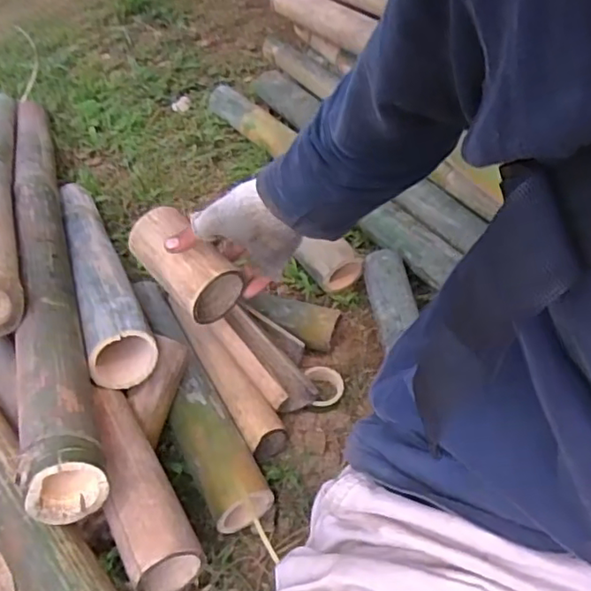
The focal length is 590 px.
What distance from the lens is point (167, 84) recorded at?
1542 mm

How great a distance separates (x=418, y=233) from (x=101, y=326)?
507 mm

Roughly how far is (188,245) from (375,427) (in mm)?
294

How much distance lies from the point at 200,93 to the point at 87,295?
93.7 centimetres

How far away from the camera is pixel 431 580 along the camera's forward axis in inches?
14.35

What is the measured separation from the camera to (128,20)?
1941mm

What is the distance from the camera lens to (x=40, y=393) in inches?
20.63

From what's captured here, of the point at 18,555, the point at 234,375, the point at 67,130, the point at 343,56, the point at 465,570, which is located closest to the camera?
the point at 465,570

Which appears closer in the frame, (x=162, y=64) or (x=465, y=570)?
(x=465, y=570)

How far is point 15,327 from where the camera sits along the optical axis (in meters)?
0.632

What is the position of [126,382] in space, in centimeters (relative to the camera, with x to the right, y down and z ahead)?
(-18.5, 9.6, 64.7)

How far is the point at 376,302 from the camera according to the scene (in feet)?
2.812

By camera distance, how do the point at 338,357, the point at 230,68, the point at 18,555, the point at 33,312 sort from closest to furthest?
the point at 18,555, the point at 33,312, the point at 338,357, the point at 230,68

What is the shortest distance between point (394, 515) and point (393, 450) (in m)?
0.042

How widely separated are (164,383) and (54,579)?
270 mm

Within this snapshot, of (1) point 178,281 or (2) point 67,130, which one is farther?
(2) point 67,130

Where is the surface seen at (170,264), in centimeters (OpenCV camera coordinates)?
(-14.1, -3.5, 66.0)

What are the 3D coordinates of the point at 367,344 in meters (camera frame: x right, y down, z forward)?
(0.104, 0.069, 0.856)

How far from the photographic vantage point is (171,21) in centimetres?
191.9

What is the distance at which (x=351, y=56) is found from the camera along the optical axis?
1.183 meters

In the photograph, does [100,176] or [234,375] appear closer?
[234,375]

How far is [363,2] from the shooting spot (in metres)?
1.159

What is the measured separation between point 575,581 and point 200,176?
1015 mm
